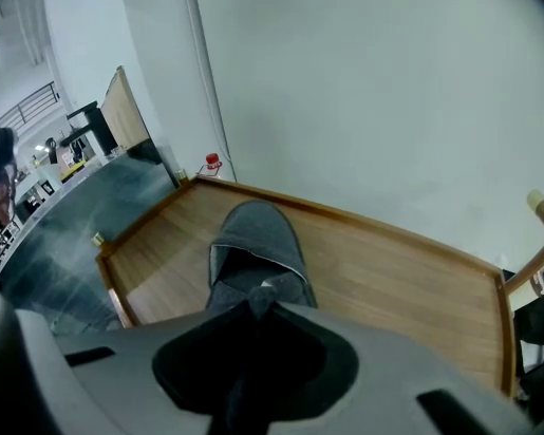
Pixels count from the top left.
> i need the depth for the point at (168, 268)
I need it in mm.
191 millimetres.
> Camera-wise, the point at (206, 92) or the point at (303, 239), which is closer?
The point at (303, 239).
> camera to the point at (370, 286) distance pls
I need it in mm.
155 millimetres.
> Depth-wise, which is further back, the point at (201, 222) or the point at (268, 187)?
The point at (268, 187).
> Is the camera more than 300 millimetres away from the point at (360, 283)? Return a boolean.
False
